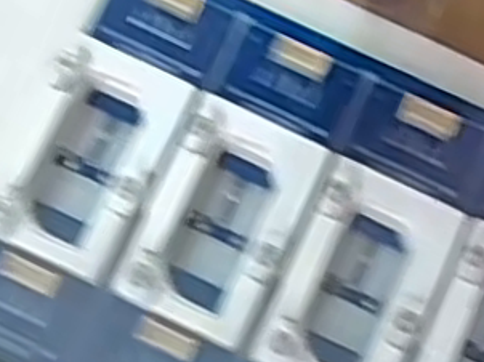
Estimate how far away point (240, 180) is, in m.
0.28
